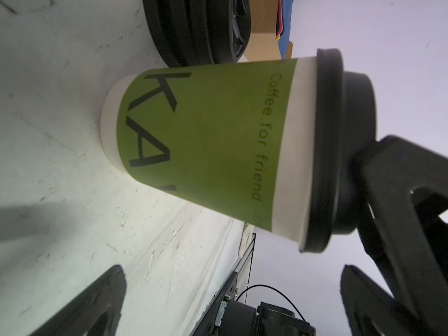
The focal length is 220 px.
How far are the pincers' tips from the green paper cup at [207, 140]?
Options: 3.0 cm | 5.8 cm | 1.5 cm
5.8 cm
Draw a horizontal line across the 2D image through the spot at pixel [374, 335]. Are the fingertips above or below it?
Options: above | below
above
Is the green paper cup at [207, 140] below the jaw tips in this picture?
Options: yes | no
no
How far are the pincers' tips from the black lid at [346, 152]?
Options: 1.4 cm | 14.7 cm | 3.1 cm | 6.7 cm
6.7 cm
